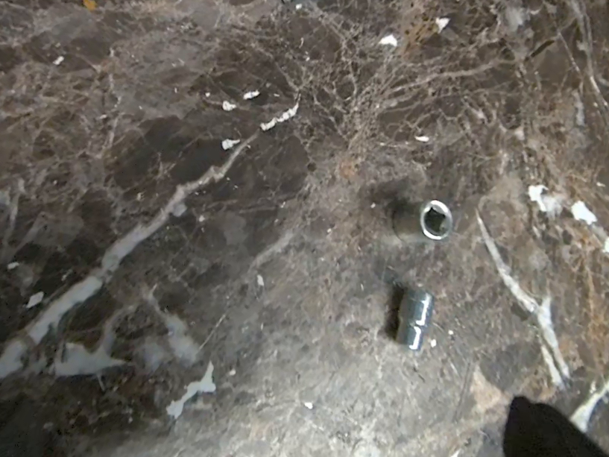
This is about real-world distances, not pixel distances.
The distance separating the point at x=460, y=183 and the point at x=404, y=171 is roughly 0.026 meters.
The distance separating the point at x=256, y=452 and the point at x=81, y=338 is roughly 0.064 meters.
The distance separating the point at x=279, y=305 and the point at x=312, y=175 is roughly 0.044 meters.
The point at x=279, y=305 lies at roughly 0.176 meters from the camera.
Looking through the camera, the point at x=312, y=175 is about 0.184 meters away.
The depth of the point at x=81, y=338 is 0.155 meters.
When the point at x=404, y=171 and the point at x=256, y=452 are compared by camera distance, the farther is the point at x=404, y=171.
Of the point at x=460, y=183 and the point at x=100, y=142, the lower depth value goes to the point at x=100, y=142.
